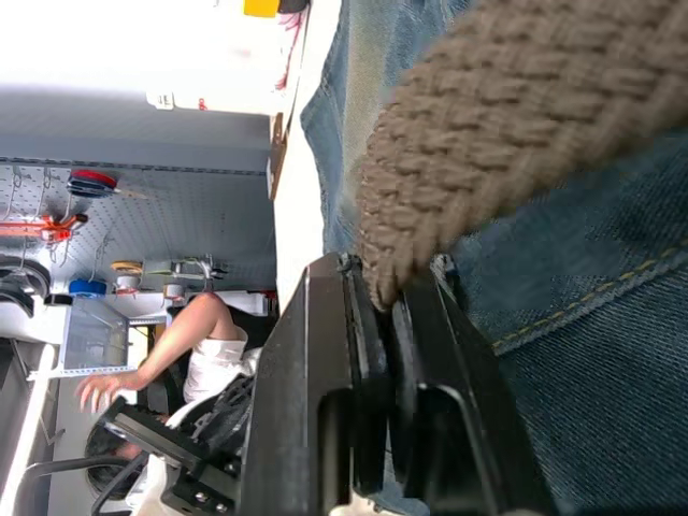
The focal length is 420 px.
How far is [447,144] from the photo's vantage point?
6.4cm

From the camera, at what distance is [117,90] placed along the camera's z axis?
0.843 metres

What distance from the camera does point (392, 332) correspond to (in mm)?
66

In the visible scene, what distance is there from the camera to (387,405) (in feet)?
0.204

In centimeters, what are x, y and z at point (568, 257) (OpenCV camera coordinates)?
(5.7, 0.1, 10.9)

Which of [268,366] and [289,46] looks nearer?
[268,366]

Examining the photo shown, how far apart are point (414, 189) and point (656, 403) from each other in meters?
0.072

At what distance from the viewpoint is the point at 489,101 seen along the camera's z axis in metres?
0.061

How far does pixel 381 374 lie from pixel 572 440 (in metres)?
0.076

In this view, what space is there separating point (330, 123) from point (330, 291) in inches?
14.72

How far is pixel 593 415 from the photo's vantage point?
102mm

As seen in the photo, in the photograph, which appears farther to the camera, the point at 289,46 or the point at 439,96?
the point at 289,46

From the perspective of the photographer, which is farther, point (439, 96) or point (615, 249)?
point (615, 249)

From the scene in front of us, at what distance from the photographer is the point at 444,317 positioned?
0.215 ft

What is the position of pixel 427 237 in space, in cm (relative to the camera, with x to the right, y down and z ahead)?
(1.3, -0.3, 6.6)

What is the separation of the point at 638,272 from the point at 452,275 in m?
0.068

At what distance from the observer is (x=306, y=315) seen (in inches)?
2.58
